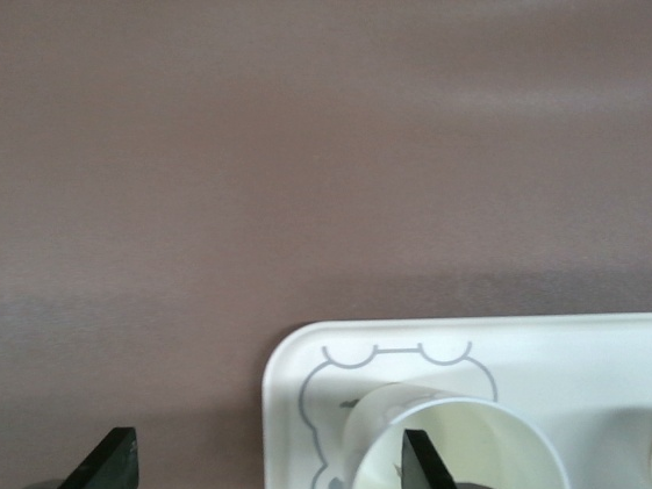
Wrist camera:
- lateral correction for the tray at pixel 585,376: Right
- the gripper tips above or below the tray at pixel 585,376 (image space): Below
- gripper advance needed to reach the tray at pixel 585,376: 7 centimetres
